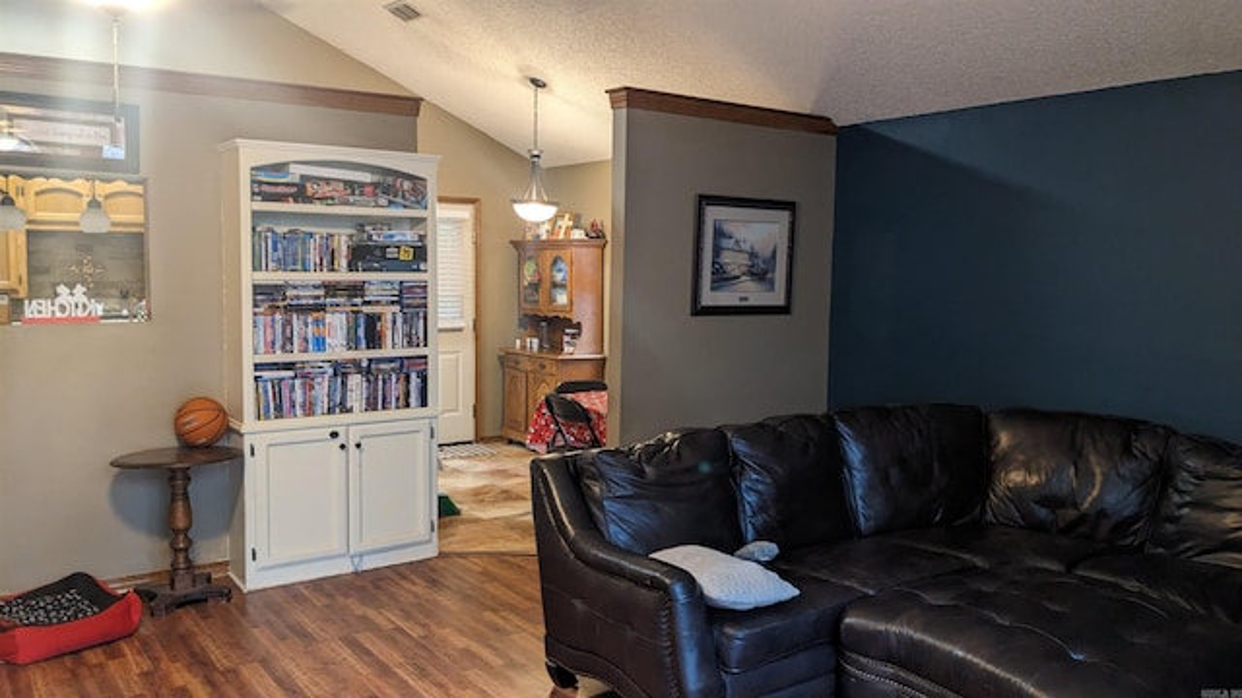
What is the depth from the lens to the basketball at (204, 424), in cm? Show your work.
Opposite edges: (172, 421), (229, 421)
Real size across the view: about 27.4 cm
Apparent size = 229 - 172 = 57 px
Focal length: about 990 px
Depth = focal length * real size / apparent size = 990 * 27.4 / 57 = 475.9 cm
